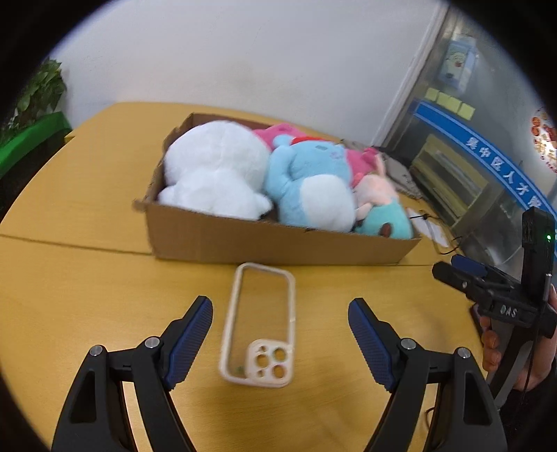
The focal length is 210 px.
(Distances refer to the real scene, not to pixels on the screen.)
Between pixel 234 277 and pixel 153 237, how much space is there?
0.108 meters

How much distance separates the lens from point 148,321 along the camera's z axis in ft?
0.592

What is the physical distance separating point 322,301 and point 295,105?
2.827 feet

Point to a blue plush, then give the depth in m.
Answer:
(309, 187), 0.275 m

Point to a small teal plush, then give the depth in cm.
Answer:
(383, 218), 31.3 cm

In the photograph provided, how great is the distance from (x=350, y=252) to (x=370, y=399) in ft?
0.685

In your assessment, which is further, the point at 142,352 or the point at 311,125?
the point at 311,125

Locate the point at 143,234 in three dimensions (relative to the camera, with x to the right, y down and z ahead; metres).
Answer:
(-0.179, -0.008, 0.245)

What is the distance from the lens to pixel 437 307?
1.124ft

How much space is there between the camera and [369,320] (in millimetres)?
88

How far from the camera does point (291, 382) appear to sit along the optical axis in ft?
0.613

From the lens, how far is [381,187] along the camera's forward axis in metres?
0.337

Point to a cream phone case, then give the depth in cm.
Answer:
(259,325), 22.5 cm

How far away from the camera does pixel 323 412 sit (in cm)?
16.9

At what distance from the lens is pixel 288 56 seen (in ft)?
2.067

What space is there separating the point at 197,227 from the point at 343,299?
0.216 metres

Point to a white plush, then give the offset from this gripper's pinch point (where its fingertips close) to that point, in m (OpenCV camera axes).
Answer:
(216, 173), offset (-0.069, -0.109, 0.094)

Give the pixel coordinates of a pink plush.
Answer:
(278,132)

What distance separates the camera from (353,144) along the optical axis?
0.877 metres

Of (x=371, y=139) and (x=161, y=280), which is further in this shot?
(x=371, y=139)

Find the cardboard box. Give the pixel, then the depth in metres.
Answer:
(278, 243), 0.248 metres

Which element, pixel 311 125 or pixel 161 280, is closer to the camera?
pixel 161 280

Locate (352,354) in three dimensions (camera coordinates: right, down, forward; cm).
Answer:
(9.3, 14.4, 22.9)
